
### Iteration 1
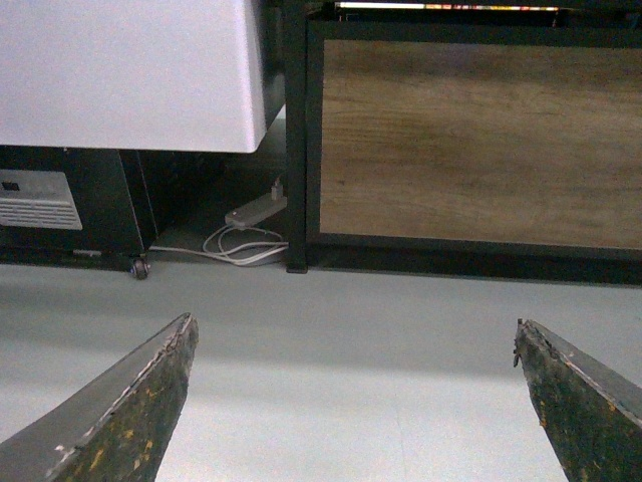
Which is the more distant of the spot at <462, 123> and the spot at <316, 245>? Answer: the spot at <316, 245>
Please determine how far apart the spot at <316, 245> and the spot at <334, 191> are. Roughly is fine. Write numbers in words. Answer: one hundred sixty-one millimetres
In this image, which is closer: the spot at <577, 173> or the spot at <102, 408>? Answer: the spot at <102, 408>

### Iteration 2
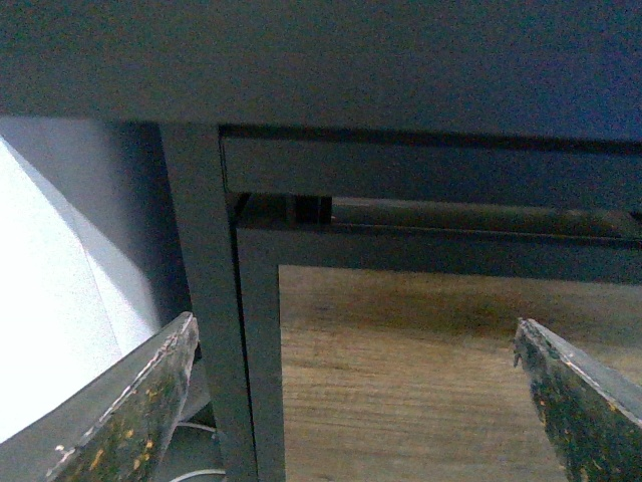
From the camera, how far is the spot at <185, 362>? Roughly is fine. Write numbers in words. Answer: ninety-two millimetres
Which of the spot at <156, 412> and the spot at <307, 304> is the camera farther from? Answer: the spot at <307, 304>
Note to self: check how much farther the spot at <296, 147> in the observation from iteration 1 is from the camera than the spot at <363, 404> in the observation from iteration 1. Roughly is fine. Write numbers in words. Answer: one hundred thirty-two millimetres

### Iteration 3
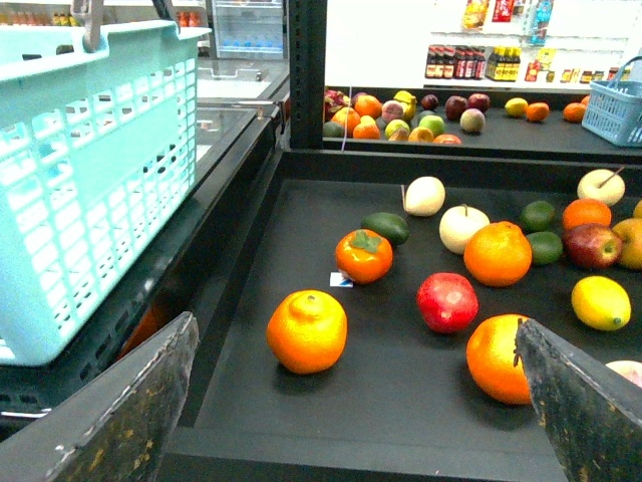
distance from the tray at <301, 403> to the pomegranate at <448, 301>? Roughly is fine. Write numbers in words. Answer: two hundred twenty-six millimetres
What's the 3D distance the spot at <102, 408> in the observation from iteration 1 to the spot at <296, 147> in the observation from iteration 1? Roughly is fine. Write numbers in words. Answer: eight hundred nine millimetres
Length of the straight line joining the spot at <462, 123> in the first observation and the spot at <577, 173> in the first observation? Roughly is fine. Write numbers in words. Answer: two hundred seventy-four millimetres
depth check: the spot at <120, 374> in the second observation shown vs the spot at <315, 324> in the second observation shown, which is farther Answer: the spot at <315, 324> in the second observation shown
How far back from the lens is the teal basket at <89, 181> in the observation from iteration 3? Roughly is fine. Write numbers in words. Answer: three hundred fifteen millimetres
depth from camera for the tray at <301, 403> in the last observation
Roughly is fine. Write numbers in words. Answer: four hundred fifty-nine millimetres
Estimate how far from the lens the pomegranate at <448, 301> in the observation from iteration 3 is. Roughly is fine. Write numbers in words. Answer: five hundred twenty millimetres
